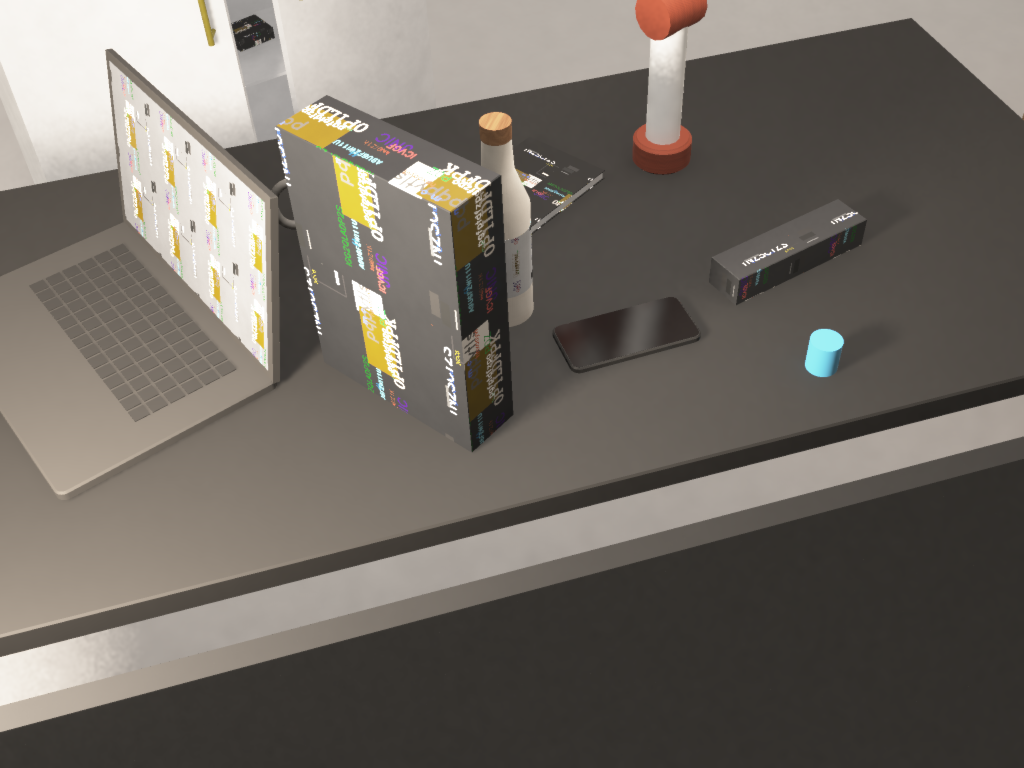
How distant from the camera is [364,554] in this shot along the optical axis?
41.14 inches

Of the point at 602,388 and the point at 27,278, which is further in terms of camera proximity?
the point at 27,278

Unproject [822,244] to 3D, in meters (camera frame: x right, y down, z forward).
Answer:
(0.331, -0.149, 1.253)

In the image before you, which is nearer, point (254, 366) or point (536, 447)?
point (536, 447)

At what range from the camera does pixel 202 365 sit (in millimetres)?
1182

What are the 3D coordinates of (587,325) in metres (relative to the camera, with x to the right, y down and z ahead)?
(0.078, -0.060, 1.210)

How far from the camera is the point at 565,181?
1380 millimetres

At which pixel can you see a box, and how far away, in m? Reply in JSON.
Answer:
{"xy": [403, 266], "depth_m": 0.992}

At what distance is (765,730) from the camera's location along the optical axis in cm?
110.8

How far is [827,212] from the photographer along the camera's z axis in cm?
128.2

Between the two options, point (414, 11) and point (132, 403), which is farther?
point (414, 11)

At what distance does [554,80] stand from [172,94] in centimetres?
110.7

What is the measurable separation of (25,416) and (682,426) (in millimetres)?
636

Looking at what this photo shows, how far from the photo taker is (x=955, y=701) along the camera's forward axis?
3.905 ft

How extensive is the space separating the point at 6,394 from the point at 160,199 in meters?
0.255

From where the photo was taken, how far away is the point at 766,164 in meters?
1.409

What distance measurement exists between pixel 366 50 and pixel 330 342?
1363 millimetres

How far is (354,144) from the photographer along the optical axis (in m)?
0.972
